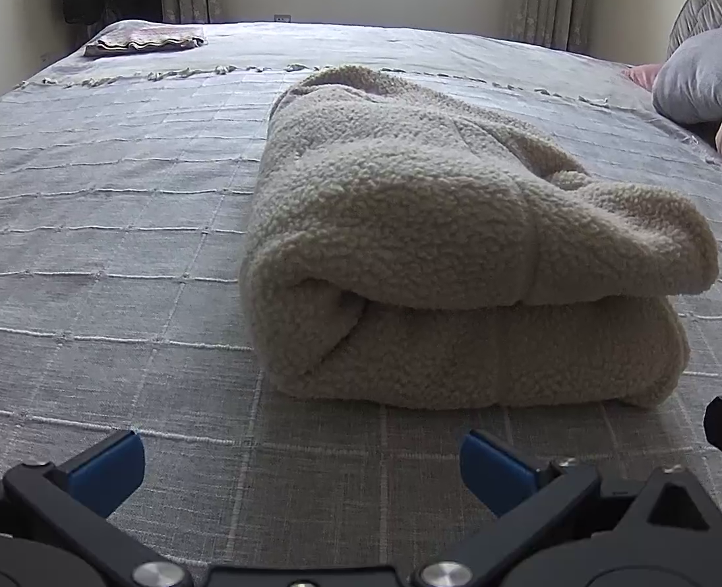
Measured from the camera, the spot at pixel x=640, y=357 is 10 inches away.
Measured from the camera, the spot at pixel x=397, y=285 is 8 inches away.
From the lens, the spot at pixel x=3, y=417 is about 9 inches away.
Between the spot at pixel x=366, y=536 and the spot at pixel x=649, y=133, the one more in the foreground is the spot at pixel x=366, y=536.
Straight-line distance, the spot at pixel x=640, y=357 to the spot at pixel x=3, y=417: 15 inches.
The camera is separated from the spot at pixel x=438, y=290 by 9 inches.
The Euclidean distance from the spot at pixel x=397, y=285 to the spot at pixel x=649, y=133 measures 33 inches.
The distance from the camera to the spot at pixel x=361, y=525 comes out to 8 inches.
